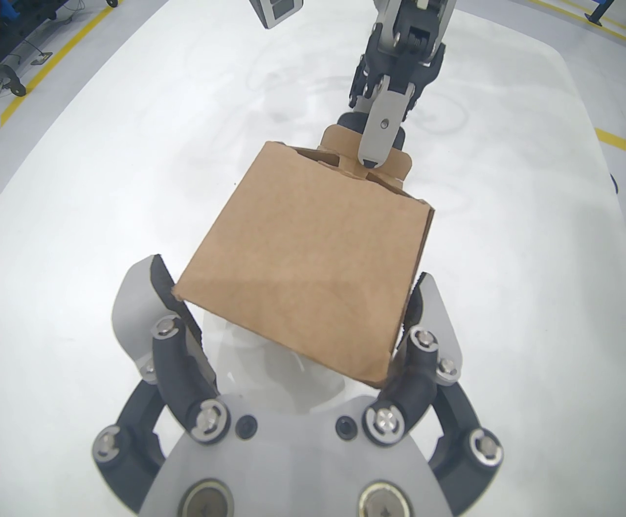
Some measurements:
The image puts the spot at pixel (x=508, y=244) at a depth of 188 mm.
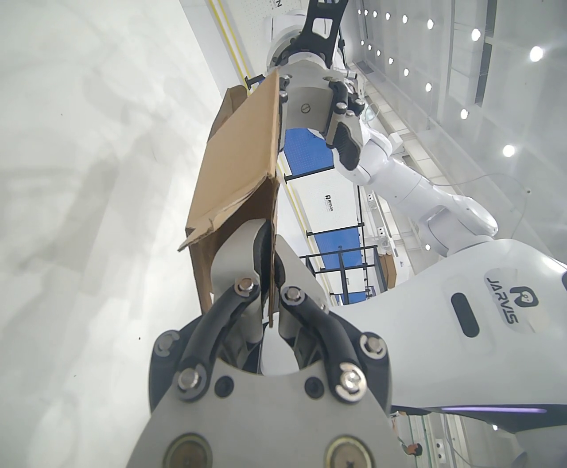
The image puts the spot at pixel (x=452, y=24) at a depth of 3288 mm.
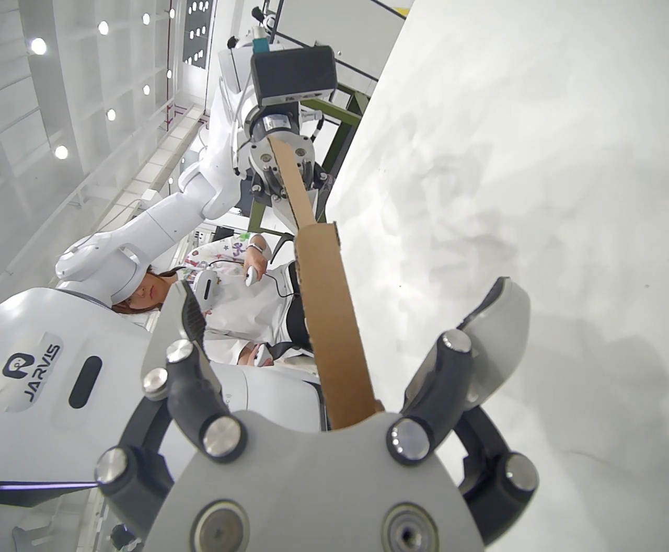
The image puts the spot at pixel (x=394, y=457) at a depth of 54 mm.
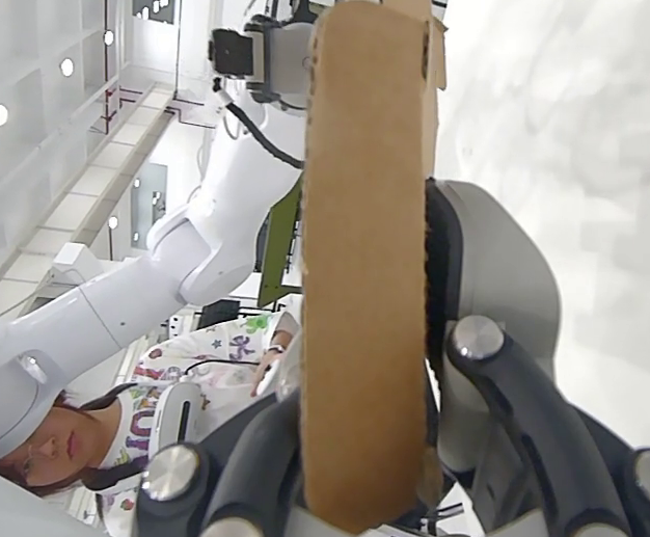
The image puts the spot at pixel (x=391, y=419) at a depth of 81 mm.
